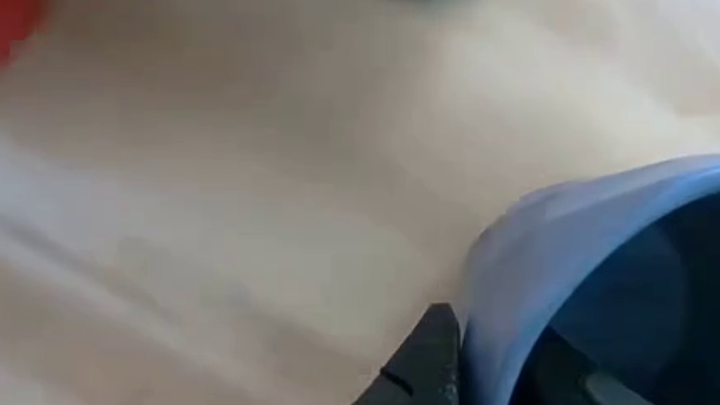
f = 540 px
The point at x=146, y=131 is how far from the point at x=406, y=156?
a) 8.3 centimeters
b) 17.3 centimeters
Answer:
a)
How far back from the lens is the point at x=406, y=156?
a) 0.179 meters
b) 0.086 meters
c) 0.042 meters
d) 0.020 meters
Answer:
a)
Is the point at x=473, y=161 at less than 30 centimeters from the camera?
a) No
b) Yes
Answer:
b)
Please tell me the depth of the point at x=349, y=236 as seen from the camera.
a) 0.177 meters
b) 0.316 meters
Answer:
a)
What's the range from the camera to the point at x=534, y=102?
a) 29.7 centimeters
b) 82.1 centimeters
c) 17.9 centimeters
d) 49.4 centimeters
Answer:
c)
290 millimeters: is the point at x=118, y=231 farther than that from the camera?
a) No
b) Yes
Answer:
a)
